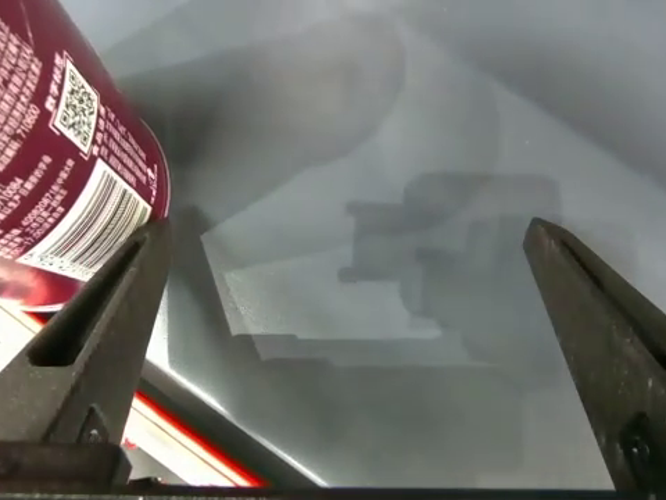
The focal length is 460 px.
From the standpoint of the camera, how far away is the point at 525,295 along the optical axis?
14.2cm

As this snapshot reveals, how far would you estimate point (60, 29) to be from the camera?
0.271ft

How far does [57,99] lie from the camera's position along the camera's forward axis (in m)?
0.081

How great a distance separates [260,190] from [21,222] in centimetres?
7.1

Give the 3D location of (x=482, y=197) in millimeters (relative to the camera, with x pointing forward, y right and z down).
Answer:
(147, 47, -16)

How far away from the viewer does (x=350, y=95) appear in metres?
0.150

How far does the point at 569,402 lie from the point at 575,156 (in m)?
0.078

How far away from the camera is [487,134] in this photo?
0.152m

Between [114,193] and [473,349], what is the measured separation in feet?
0.358

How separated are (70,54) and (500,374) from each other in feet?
0.447

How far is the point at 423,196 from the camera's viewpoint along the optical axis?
145 millimetres

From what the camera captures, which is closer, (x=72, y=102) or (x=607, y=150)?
(x=72, y=102)

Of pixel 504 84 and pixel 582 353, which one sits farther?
pixel 504 84

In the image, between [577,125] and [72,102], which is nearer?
[72,102]

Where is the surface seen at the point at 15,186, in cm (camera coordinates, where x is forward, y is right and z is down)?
(7.9, -5.7, -1.1)

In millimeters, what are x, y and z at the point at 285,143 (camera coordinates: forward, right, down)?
(147, -16, -34)

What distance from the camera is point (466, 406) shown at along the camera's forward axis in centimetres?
14.0

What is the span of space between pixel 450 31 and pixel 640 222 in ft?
0.288

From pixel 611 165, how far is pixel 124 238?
0.498ft

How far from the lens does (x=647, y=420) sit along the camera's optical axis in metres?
0.079

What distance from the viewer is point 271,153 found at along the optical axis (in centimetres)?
14.6
